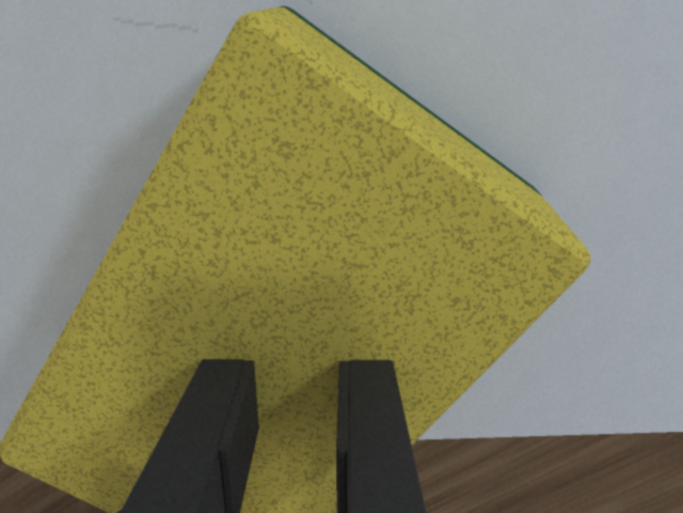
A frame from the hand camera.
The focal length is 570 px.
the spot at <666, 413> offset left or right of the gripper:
3.7 in right
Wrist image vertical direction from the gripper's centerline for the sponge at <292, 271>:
up
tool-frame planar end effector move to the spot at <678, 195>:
3.3 in right; 1.2 in up
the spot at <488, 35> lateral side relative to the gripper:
right
